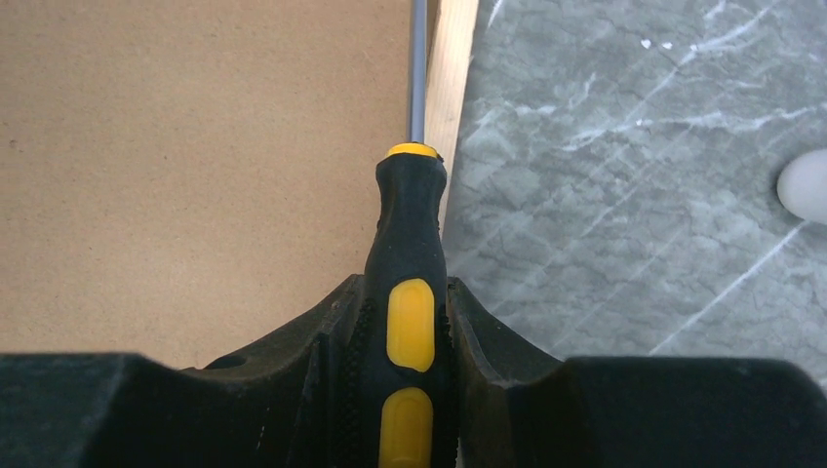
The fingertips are 4.5 cm off the tabletop.
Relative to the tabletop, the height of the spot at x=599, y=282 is 0.0 cm.
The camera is 19.0 cm above the tabletop.
